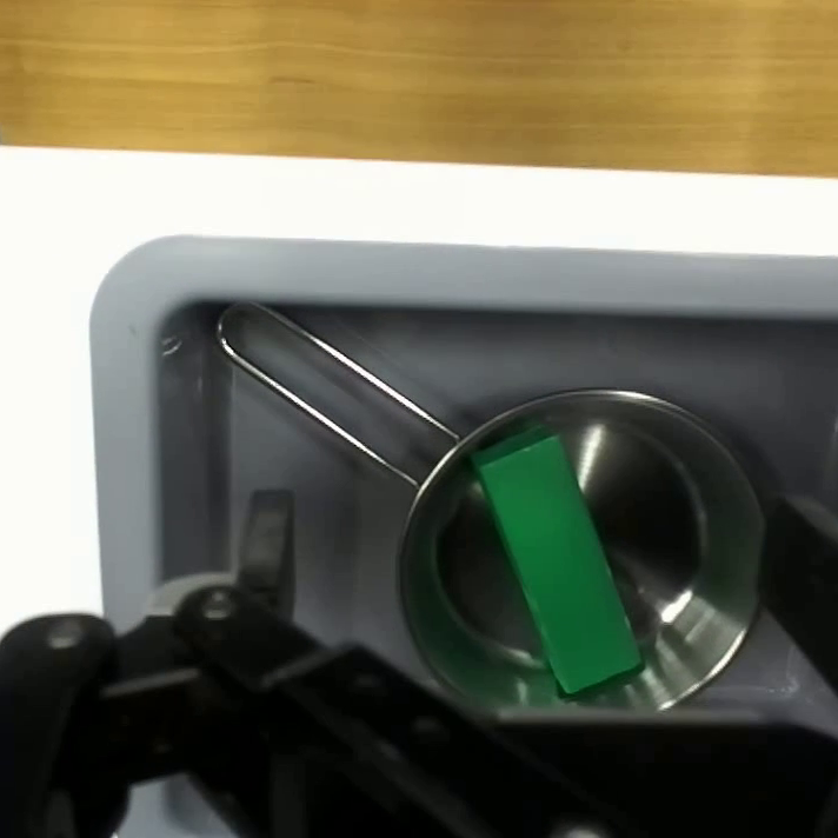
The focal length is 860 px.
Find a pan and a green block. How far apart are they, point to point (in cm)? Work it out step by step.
Pan: pixel (659, 509), depth ≈ 29.2 cm
Green block: pixel (560, 569), depth ≈ 28.4 cm
Offset in the image plane ≈ 4.0 cm
Depth offset = 29.2 − 28.4 = 0.8 cm
Total distance = √(offset in the image plane² + depth offset²) = √(4.0² + 0.8²) = 4.1 cm
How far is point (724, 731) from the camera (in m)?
0.094
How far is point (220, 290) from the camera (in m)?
0.204
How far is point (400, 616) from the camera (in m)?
0.308
